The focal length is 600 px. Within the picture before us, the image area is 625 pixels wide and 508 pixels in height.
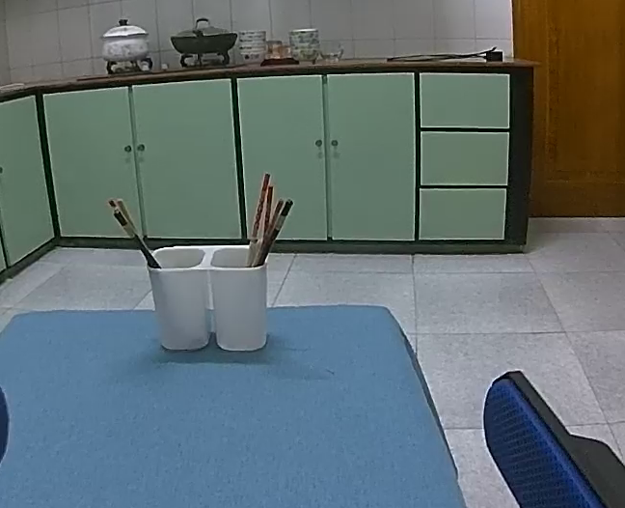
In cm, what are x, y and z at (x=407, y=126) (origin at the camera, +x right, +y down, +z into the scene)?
(38.4, -50.2, 230.3)

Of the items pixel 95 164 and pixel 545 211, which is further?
pixel 545 211

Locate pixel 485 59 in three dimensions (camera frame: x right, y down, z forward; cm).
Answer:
(73.1, -78.4, 228.4)

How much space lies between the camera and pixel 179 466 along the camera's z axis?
55.6cm

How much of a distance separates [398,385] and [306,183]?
1.814 metres

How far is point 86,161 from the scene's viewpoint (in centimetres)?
253.5

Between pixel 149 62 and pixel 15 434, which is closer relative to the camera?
pixel 15 434

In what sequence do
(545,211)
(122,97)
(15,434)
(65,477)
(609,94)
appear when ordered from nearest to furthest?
1. (65,477)
2. (15,434)
3. (122,97)
4. (609,94)
5. (545,211)

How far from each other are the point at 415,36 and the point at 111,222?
1689 millimetres

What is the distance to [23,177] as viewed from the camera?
2370mm

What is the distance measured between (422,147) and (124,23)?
59.66 inches

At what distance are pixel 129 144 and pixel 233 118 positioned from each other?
1.621 ft

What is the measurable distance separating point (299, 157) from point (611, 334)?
4.570 feet

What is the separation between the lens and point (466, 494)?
1165mm

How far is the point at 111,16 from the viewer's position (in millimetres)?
2802

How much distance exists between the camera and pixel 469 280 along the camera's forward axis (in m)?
2.203

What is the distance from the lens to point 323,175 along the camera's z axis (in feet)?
7.939

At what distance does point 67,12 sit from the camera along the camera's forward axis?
2819 millimetres

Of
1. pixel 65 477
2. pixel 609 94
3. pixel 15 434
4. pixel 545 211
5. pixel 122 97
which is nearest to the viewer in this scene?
pixel 65 477

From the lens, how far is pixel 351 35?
106.74 inches

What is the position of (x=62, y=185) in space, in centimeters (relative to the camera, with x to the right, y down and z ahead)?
(-117.0, -31.0, 259.1)

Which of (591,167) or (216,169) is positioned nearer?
(216,169)

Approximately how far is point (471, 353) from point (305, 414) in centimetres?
118.6
